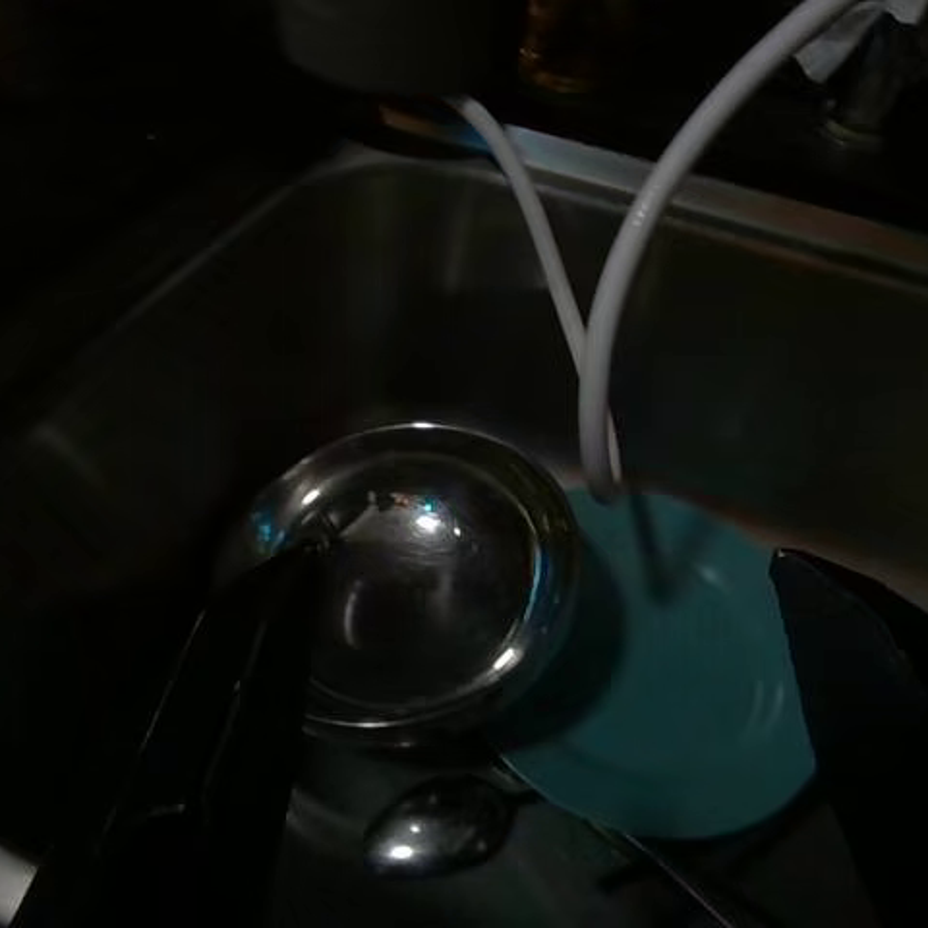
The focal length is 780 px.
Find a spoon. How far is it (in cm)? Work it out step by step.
Location: (439, 826)
Opposite edges: (365, 851), (512, 802)
Apparent size = √((512 - 365)² + (851 - 802)²) = 155 px
Real size ≈ 7.4 cm
Distance = focal length × real size / apparent size = 780 × 7.4 / 155 = 37.2 cm
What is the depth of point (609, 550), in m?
0.502
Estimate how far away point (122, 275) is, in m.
0.289
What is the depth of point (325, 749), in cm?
39.8
